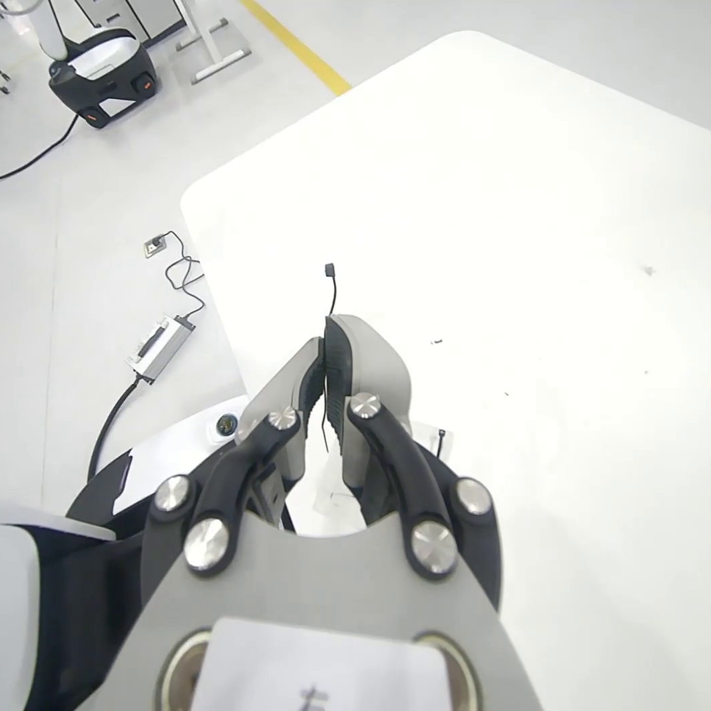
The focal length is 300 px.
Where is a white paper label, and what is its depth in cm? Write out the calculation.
Location: (258, 665)
Endpoints: (204, 664), (444, 664)
Size in the image = 444 - 204 = 240 px
Real size ~ 3.5 cm
Depth = focal length * real size / size in the image = 300 * 3.5 / 240 = 4.4 cm
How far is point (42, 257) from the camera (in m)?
1.80
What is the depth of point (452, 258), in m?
0.35
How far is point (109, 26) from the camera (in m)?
2.42
